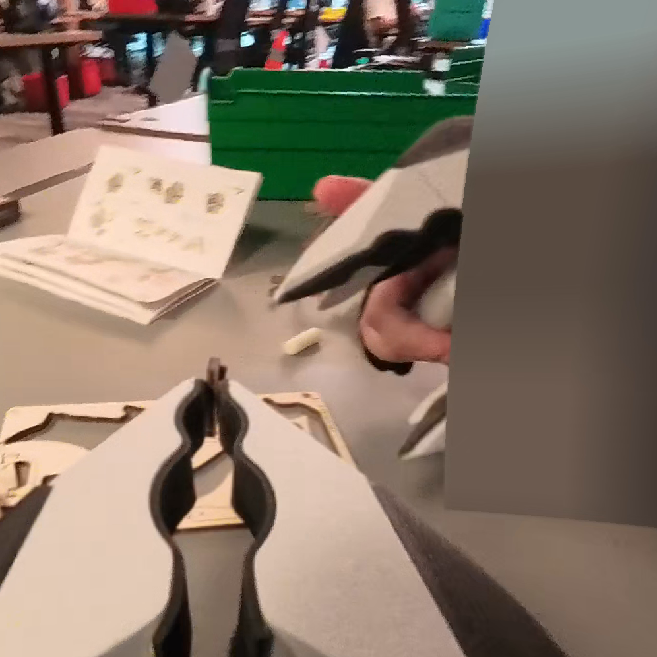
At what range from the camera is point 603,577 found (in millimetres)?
216

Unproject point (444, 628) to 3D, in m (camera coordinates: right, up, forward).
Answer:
(0.015, -0.040, 0.069)

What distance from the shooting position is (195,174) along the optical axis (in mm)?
454

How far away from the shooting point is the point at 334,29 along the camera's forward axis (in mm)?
4863

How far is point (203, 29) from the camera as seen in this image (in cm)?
466.7

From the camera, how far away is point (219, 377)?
14.5 cm

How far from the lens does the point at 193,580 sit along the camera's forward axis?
7.00 inches

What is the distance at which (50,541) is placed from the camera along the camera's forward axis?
71mm

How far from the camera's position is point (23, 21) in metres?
3.029

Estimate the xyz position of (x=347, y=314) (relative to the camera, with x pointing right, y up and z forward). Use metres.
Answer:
(0.006, 0.006, 0.396)

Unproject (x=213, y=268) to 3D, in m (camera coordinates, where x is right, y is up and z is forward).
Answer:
(-0.097, 0.044, 0.424)

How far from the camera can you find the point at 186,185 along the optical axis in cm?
45.3
